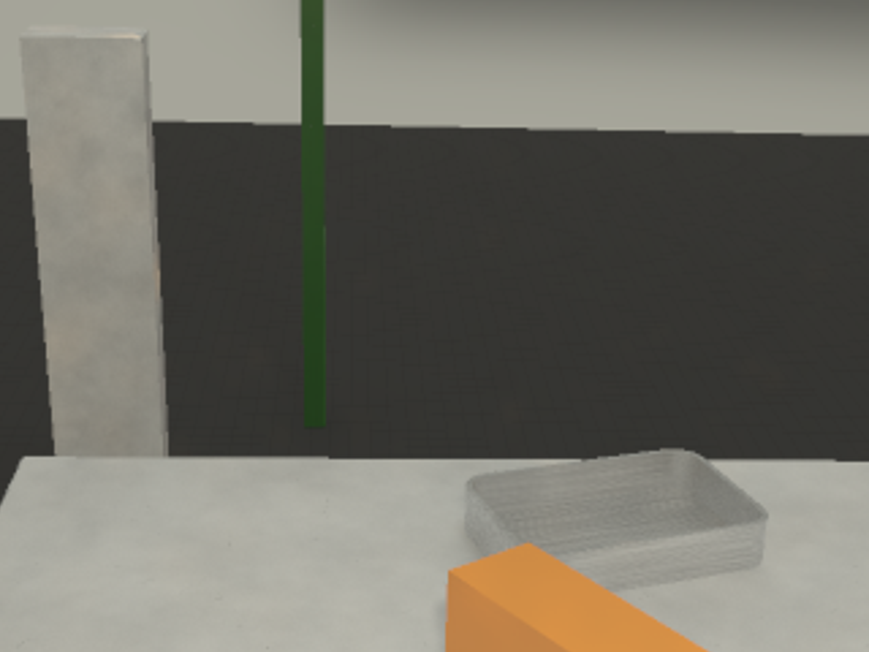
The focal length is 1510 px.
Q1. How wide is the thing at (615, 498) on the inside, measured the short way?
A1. Roughly 7.6 centimetres

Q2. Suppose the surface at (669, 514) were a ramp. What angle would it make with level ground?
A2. Roughly 0 deg

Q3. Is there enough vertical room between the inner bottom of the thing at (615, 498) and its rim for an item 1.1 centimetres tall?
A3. Yes

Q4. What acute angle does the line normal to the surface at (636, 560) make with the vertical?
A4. Roughly 90 deg

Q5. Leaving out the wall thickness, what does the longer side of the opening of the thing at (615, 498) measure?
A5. Roughly 11.4 centimetres

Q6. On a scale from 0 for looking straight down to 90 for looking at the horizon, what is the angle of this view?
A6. Roughly 70 deg

